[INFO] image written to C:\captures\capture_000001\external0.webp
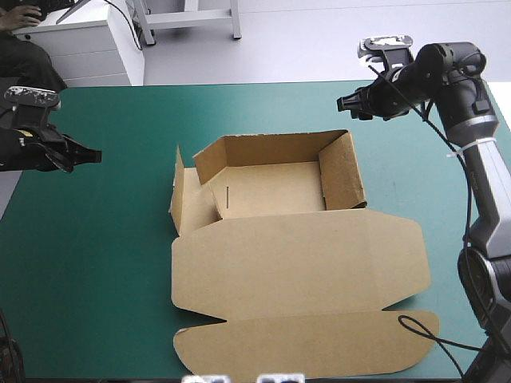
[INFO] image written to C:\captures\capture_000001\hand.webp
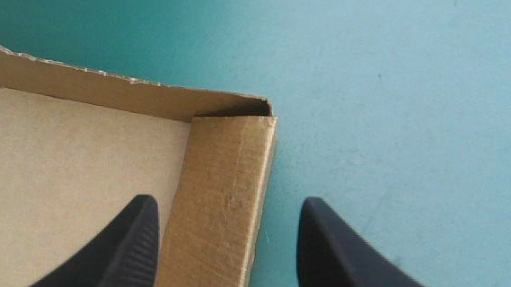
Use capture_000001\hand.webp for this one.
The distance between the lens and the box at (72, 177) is 346 mm.
